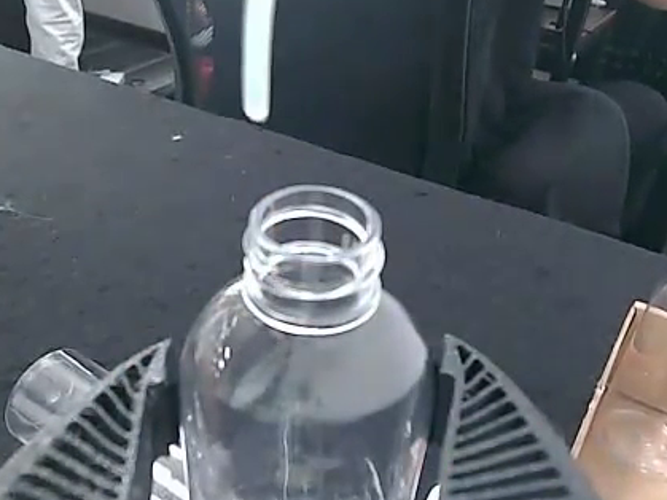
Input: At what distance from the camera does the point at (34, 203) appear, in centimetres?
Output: Its depth is about 40.9 cm.
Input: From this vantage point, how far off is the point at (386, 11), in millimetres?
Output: Somewhere near 662 mm.
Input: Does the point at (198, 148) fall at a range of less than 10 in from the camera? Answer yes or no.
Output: No
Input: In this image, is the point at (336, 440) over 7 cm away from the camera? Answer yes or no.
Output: Yes
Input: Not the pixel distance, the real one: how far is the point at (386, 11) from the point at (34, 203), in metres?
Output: 0.386 m
